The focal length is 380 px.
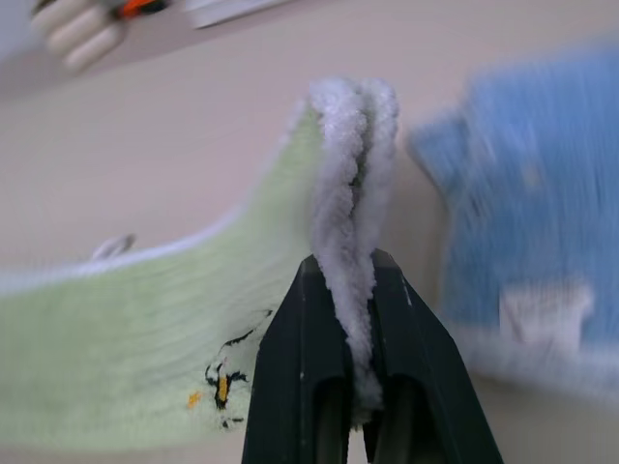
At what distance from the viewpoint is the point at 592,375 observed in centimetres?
13.6

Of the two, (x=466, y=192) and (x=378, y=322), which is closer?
(x=378, y=322)

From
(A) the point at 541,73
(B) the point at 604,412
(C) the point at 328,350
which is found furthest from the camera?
(A) the point at 541,73

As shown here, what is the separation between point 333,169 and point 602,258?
117 mm

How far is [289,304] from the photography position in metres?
0.069

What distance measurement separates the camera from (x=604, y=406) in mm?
130

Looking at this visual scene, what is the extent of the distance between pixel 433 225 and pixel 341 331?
145 millimetres

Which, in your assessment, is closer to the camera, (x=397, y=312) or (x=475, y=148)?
(x=397, y=312)

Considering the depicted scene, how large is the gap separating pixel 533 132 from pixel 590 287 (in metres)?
0.070

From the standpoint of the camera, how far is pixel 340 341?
61mm

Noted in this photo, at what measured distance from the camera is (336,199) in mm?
80

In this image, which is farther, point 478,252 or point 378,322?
point 478,252

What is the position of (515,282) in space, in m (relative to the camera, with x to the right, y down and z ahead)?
(0.083, 0.020, 0.149)

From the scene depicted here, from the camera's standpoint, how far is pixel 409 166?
0.220 m

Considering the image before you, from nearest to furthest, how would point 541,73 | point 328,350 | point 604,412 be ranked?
point 328,350 < point 604,412 < point 541,73

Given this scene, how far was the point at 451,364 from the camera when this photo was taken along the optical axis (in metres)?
0.061

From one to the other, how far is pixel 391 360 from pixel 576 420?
0.383 ft

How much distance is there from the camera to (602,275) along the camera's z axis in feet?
0.443

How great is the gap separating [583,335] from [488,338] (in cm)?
3.2

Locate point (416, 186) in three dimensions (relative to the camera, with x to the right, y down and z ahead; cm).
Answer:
(6.2, -2.5, 21.1)

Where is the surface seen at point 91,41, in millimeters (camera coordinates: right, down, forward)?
(-277, -248, 490)

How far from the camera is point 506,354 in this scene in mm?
148

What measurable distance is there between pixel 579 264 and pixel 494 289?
0.100 feet
